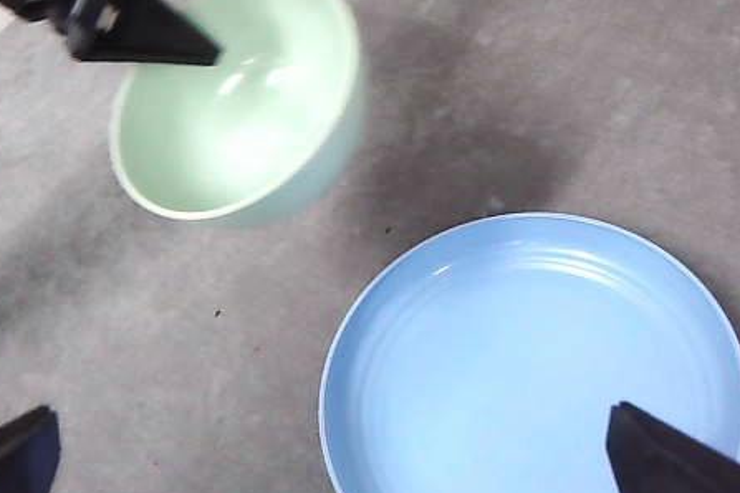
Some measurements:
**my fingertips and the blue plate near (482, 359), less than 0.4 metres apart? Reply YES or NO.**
YES

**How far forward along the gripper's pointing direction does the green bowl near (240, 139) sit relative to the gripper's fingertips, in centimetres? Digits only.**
30.9

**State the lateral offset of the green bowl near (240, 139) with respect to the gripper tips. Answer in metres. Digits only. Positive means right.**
-0.052

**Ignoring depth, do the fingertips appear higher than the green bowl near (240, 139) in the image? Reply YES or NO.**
NO

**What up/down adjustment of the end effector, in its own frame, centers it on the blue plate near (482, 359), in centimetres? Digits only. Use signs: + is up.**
-12.4

